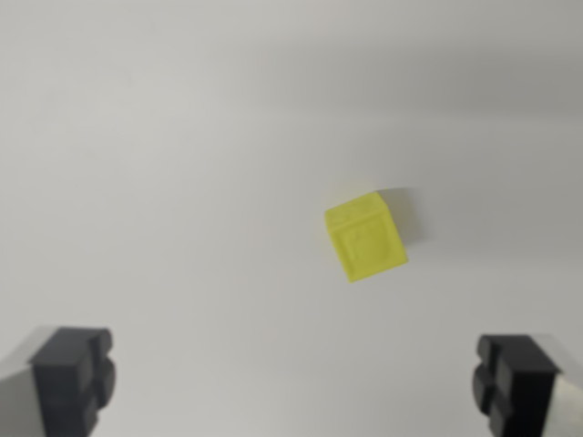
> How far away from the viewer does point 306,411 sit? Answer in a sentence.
The camera is separated from point 306,411 by 50.7 cm.
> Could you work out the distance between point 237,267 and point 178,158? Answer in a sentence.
Measured point to point, point 237,267 and point 178,158 are 11.9 cm apart.
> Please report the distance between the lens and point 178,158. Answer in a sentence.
The distance from the camera to point 178,158 is 42.4 cm.
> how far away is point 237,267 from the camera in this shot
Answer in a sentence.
The photo places point 237,267 at a depth of 45.5 cm.
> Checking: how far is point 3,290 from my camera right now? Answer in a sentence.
From the viewpoint of this photo, point 3,290 is 46.7 cm away.
